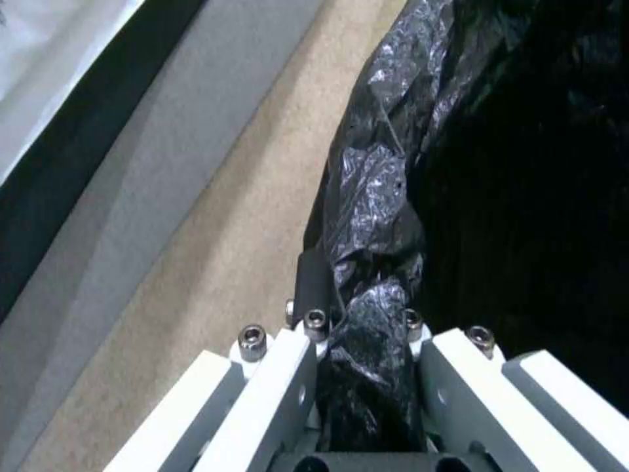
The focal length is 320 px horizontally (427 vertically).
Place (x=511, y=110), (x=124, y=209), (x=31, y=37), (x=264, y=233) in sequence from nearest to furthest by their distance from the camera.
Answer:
1. (x=511, y=110)
2. (x=31, y=37)
3. (x=124, y=209)
4. (x=264, y=233)

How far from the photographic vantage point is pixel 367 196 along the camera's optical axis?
112mm

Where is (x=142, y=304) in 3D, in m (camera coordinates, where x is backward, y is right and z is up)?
(-0.484, -0.264, -0.073)

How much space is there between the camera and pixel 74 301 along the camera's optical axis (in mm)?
404

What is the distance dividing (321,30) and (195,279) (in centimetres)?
44.6

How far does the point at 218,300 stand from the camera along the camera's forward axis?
1.548 ft

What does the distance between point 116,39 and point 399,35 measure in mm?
284

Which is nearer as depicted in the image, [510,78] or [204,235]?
[510,78]

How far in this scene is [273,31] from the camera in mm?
555

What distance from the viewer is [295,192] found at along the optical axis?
0.522 m

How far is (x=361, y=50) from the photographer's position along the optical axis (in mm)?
619

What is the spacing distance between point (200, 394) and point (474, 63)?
5.73 inches

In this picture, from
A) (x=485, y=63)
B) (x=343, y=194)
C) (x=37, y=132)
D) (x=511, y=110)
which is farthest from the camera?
(x=37, y=132)

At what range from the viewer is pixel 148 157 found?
421mm

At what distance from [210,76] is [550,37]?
1.394 feet

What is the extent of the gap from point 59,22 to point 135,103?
0.144 meters

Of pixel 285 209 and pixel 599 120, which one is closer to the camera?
pixel 599 120

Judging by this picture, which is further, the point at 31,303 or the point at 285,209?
the point at 285,209

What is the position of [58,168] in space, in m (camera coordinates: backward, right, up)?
(-0.282, -0.229, 0.047)

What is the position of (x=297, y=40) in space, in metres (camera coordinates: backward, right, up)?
(-0.635, -0.038, 0.295)

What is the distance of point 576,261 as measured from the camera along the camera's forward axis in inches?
7.99

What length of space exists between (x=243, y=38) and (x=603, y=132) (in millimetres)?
464

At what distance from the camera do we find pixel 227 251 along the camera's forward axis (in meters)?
0.499
